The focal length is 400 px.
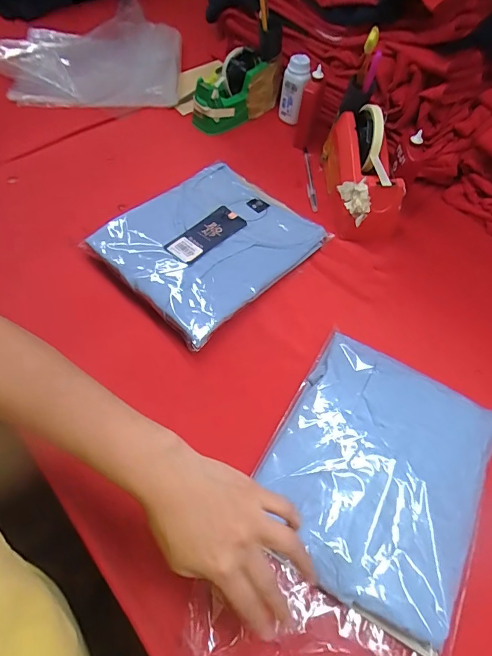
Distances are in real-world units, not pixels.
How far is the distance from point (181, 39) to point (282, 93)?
26.6cm

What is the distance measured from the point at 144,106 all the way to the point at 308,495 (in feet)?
2.264

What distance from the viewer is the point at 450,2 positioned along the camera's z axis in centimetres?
51.1

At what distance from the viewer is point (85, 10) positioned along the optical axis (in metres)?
0.777

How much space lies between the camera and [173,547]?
0.293m

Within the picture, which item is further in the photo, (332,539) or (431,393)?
(431,393)

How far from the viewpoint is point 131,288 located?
1.617 ft

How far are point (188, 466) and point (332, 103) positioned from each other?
691 millimetres

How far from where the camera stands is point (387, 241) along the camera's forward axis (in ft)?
1.921

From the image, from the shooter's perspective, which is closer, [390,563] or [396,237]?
[390,563]

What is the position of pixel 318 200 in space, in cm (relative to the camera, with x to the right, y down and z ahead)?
(11.6, -20.3, 64.0)

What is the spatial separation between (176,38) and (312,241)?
539 millimetres

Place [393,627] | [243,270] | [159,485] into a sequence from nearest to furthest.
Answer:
[159,485] < [393,627] < [243,270]

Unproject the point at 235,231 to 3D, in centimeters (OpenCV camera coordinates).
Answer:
(-1.5, -13.0, 54.3)

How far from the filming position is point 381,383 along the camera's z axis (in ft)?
1.450

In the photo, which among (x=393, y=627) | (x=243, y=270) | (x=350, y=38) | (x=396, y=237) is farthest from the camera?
(x=350, y=38)

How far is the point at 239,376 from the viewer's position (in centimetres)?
46.3

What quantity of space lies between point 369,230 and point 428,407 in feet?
0.879

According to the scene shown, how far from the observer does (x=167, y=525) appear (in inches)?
11.48

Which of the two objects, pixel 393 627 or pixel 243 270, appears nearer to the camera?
pixel 393 627

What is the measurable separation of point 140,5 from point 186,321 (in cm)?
82.2

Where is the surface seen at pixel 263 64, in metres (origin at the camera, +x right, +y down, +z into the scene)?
(0.031, -0.457, 0.696)

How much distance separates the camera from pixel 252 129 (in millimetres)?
712
